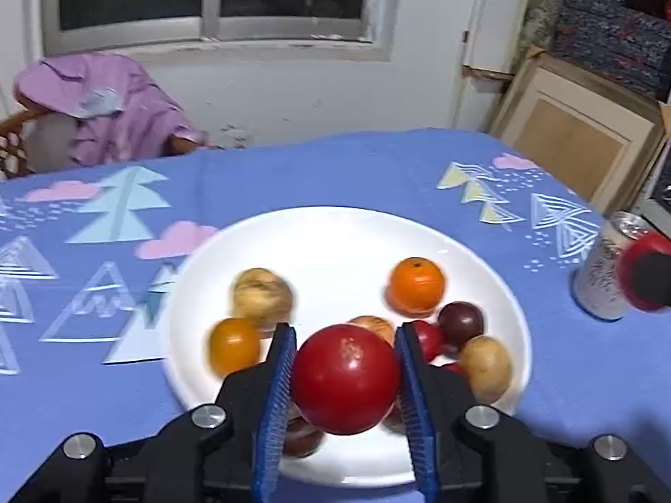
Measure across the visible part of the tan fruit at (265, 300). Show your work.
Physical span ≈ 4.4 cm
Opposite edges: (234, 284), (291, 313)
Apparent span = √((291 - 234)² + (313 - 284)²) = 64 px
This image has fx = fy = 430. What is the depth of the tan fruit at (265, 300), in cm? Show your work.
Distance = focal length · physical span / apparent span = 430 · 4.4 / 64 = 29.6 cm
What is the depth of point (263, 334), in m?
0.287
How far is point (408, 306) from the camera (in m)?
0.321
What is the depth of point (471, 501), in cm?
6.5
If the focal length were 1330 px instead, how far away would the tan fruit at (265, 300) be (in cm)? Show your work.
Distance = focal length · physical span / apparent span = 1330 · 4.4 / 64 = 91.4 cm
